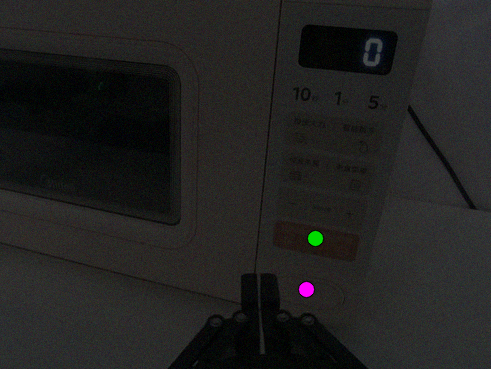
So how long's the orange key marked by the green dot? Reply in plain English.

Estimated 0.058 m.

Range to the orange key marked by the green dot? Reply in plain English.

About 0.248 m from the camera.

